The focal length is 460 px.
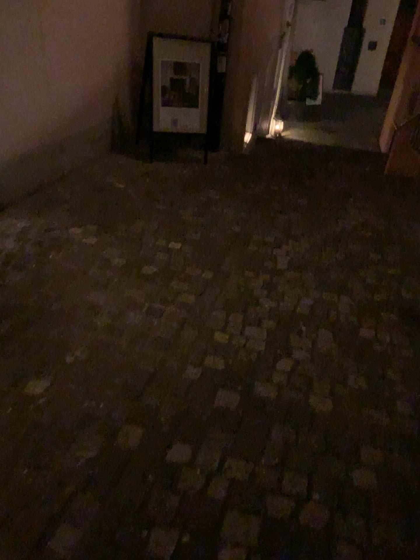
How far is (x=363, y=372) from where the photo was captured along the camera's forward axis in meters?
2.05

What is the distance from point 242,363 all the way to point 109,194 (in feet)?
7.01

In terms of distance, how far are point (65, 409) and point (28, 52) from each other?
2494 mm

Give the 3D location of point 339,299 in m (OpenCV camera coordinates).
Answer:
(0.73, 0.15, 2.62)

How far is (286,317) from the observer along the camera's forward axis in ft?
7.93

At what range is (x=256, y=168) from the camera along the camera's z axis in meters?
4.74

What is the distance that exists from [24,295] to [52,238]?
661 mm

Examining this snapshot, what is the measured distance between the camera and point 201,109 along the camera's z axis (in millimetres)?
4641

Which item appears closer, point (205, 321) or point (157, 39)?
point (205, 321)

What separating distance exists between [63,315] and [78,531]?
3.64ft

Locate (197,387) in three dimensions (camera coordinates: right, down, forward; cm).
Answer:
(-5, 46, 190)

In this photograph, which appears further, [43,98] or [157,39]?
[157,39]

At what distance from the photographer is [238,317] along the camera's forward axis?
2.38m

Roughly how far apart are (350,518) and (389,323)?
123cm

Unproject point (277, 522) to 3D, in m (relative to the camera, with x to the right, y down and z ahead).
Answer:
(0.21, 0.75, 1.40)

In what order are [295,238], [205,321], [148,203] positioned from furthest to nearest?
1. [148,203]
2. [295,238]
3. [205,321]

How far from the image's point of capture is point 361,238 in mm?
3475

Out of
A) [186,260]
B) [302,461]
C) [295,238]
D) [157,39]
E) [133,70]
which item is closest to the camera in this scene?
[302,461]

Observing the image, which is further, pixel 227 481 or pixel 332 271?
pixel 332 271

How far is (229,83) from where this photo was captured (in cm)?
498

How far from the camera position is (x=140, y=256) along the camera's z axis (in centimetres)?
287

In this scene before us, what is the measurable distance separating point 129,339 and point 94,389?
14.3 inches

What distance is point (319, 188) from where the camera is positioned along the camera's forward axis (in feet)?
14.7
